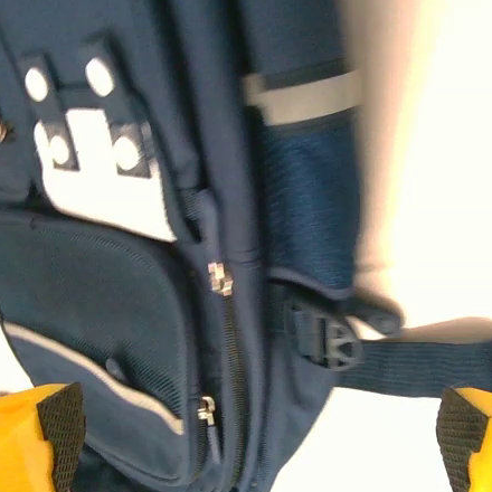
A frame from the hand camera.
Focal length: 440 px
Q: If this photo were rotated a full 360 degrees, would the black strap at (481, 361) end up to the left or right of the side zipper at (204, 412)?
A: Right
Q: After mirroring the image left-to-right, on which side of the gripper, left or right, would the black strap at (481, 361) sit?
A: Left
